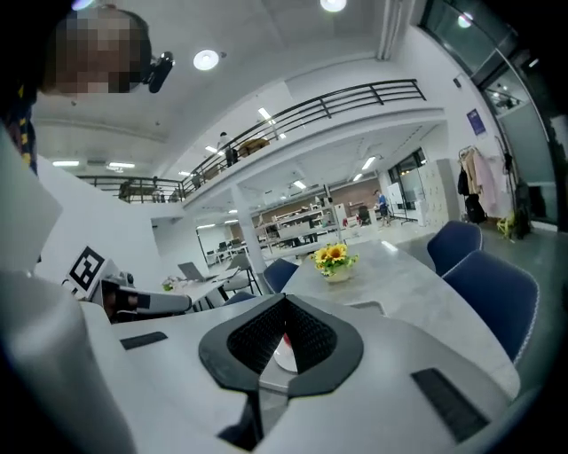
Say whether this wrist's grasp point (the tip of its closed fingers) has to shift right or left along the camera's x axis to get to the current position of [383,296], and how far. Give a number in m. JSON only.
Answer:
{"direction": "right", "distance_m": 0.344}

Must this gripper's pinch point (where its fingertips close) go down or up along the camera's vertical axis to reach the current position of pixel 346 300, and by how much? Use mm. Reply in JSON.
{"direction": "down", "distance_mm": 203}

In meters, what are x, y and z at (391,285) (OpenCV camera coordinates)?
(0.396, 0.207, 0.398)

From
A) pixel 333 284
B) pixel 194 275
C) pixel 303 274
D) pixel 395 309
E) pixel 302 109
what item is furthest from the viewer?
pixel 302 109

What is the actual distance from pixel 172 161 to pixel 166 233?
3006 mm

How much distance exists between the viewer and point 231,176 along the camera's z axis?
312.5 centimetres

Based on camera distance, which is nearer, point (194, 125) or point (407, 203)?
point (194, 125)

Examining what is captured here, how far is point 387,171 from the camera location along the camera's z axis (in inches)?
186.64

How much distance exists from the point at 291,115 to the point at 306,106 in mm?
457

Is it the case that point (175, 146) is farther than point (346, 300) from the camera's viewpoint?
Yes

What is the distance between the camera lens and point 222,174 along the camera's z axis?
3.11 m

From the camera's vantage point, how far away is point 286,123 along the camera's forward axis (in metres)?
2.76

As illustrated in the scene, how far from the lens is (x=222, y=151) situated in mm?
3628

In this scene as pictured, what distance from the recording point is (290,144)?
8.249 feet

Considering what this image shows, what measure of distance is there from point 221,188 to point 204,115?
2.65 metres

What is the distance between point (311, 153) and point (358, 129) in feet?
3.65

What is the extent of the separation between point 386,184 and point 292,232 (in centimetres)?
516.3

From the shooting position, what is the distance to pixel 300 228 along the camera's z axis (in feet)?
9.37

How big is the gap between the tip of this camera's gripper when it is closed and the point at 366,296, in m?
0.46

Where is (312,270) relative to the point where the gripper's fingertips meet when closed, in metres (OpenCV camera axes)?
(0.185, 0.200, 0.715)

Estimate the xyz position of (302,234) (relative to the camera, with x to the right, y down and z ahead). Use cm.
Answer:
(37.6, 9.6, 286.3)

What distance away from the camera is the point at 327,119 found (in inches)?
91.37

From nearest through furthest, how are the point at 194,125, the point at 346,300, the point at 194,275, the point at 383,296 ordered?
the point at 383,296 → the point at 346,300 → the point at 194,275 → the point at 194,125

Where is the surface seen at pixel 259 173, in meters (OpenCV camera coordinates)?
(-0.589, -1.332, 2.974)

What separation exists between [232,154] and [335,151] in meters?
2.75

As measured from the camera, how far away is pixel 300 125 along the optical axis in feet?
8.52

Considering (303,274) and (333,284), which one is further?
(303,274)
